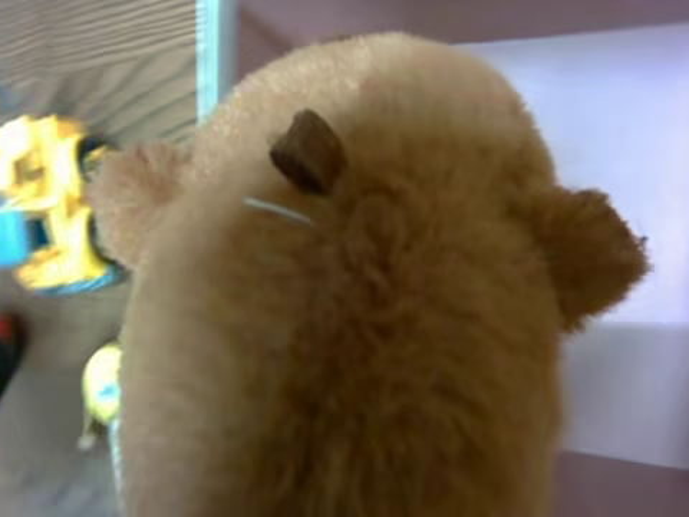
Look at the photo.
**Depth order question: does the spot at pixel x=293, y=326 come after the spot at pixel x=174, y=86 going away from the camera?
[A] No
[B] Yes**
A

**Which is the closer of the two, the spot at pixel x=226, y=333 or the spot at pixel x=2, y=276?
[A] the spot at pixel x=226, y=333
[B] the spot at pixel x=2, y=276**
A

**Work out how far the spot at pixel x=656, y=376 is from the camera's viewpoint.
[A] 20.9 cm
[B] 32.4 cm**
A

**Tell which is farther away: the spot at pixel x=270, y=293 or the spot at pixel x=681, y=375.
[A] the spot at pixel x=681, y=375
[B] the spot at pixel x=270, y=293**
A

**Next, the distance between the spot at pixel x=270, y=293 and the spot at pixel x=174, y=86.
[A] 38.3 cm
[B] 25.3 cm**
B

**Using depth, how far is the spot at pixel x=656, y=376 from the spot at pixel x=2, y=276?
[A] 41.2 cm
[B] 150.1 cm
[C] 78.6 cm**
A

